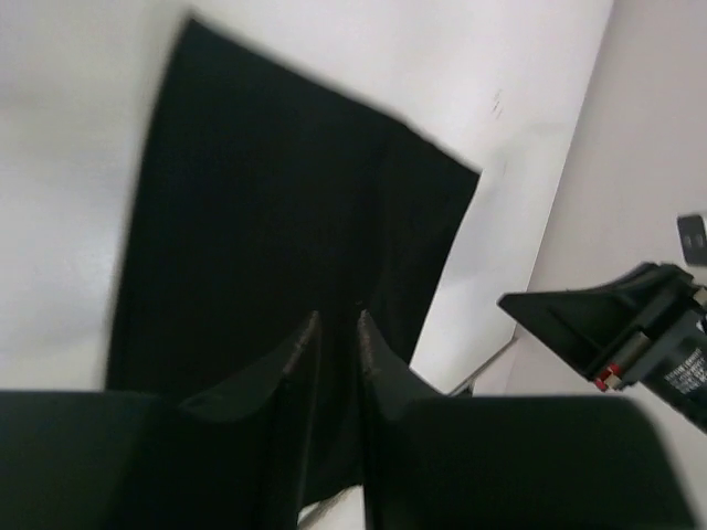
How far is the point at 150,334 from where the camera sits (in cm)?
22.4

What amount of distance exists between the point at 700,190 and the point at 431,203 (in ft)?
1.47

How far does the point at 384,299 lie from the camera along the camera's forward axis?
1.292 ft

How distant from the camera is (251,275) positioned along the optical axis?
0.858ft

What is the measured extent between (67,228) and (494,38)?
37.1 centimetres

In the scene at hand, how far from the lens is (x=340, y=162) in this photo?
0.29 m

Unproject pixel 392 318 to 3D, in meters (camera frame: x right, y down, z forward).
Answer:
(0.038, 0.047, 0.416)

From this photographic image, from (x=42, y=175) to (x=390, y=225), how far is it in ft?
0.81

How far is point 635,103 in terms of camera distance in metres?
0.61

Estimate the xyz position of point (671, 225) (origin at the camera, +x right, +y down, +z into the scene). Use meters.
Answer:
(0.459, -0.063, 0.620)

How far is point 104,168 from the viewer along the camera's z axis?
0.18 meters

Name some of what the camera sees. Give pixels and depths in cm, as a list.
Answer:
- clothing (276, 221): 26.3 cm

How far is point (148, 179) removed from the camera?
197 millimetres

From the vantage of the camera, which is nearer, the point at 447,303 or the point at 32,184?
the point at 32,184

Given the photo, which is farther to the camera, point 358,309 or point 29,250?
point 358,309

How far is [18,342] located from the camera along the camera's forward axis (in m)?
0.18

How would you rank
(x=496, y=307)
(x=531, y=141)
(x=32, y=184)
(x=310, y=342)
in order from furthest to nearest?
(x=496, y=307) → (x=531, y=141) → (x=32, y=184) → (x=310, y=342)

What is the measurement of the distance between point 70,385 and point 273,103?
0.17 metres
